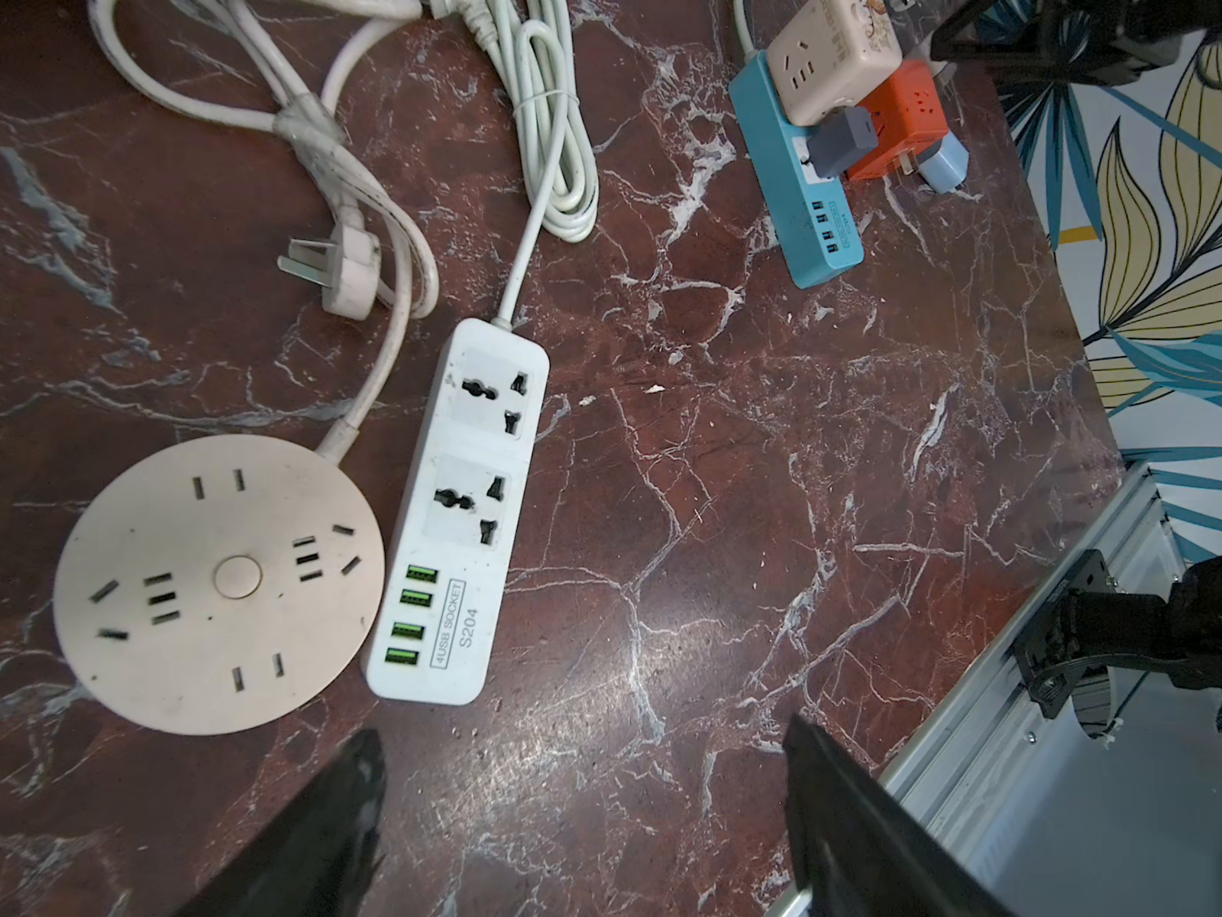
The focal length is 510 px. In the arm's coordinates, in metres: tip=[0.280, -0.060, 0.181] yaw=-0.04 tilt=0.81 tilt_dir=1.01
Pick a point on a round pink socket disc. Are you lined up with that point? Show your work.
Round pink socket disc: pixel (216, 584)
Spot straight below the gripper: (435, 652)
Error right in the image ~ -0.079 m
Error up in the image ~ 0.027 m
Image right, in the arm's axes = (cos(yaw), sin(yaw)) = (cos(-0.04), sin(-0.04)) = (0.999, -0.040)
Image up, in the arm's axes = (-sin(yaw), cos(yaw)) = (0.040, 0.999)
Move = error right * image right + error up * image up = -0.079 * (0.999, -0.040) + 0.027 * (0.040, 0.999) = (-0.078, 0.030) m
New position = tip + move = (0.280, -0.060) + (-0.078, 0.030) = (0.202, -0.030) m
Length of the move = sqrt((-0.078)**2 + 0.030**2) = 0.084 m
Lined up (within 0.02 m)? 0.084 >= 0.02, so no
